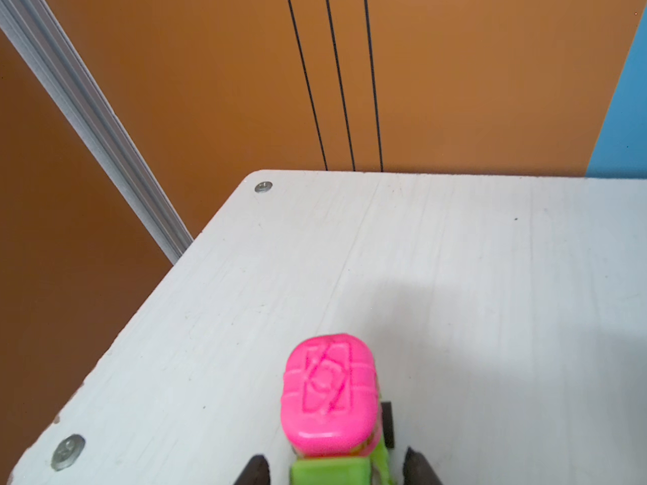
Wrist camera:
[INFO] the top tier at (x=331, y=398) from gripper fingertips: 2.8 centimetres
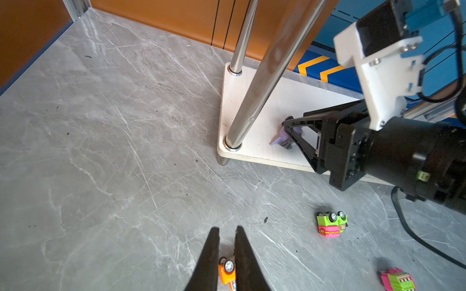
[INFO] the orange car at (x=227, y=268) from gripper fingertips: 15.1 centimetres
